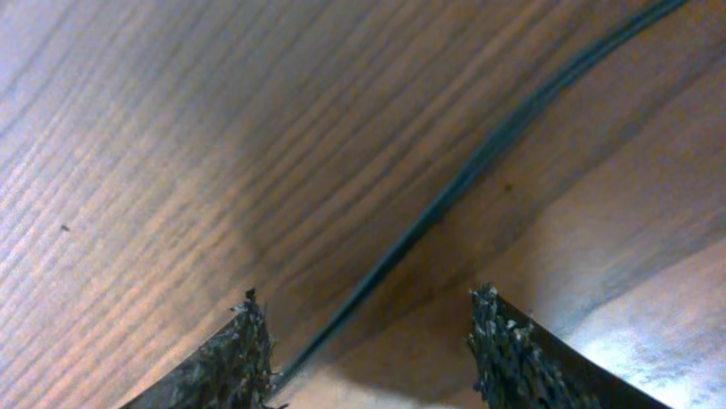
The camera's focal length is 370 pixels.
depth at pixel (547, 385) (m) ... 0.062
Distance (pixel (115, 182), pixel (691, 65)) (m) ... 0.179
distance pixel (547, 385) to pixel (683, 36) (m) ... 0.088
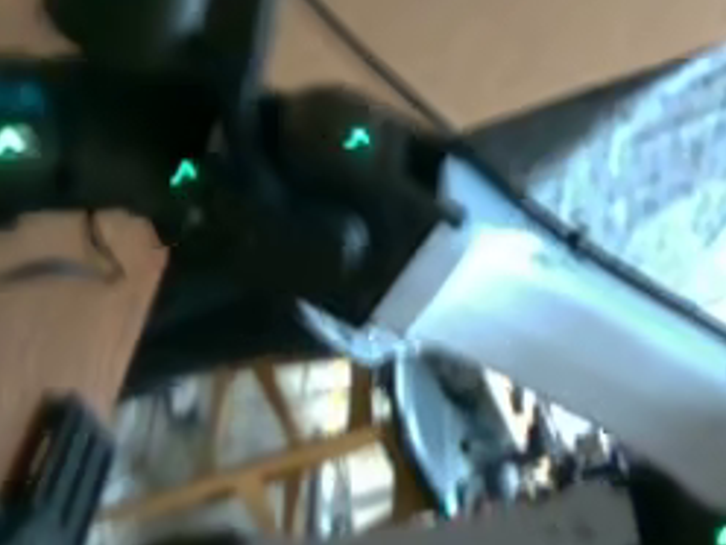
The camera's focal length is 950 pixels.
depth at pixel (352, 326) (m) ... 0.323
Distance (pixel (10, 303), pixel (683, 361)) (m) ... 0.474
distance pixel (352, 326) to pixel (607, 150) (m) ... 0.790
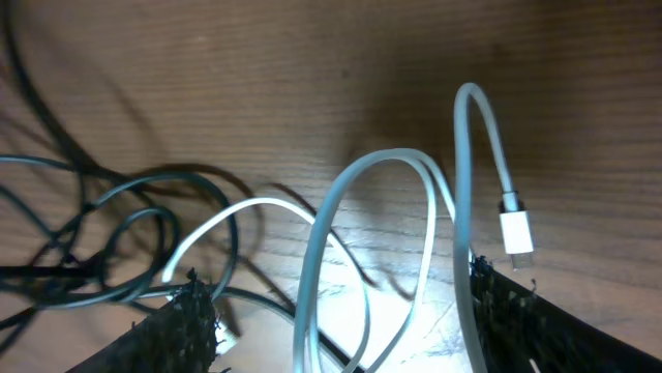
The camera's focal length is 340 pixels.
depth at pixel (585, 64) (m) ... 0.128
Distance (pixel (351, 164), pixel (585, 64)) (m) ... 0.100
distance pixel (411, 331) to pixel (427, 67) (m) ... 0.121
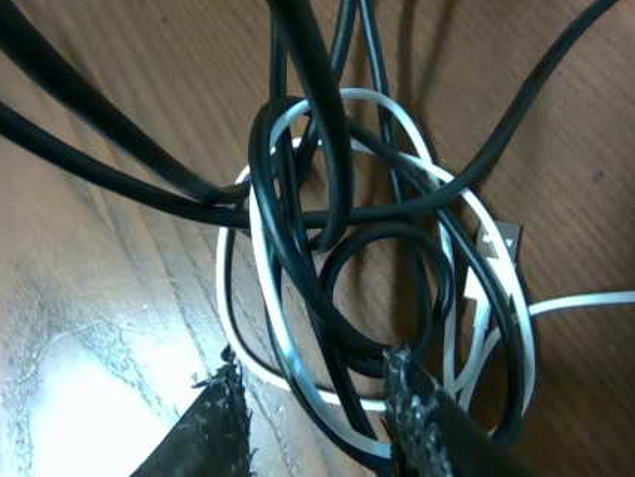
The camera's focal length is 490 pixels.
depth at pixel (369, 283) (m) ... 0.157
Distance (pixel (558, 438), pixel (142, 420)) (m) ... 0.127
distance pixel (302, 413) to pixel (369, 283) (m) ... 0.046
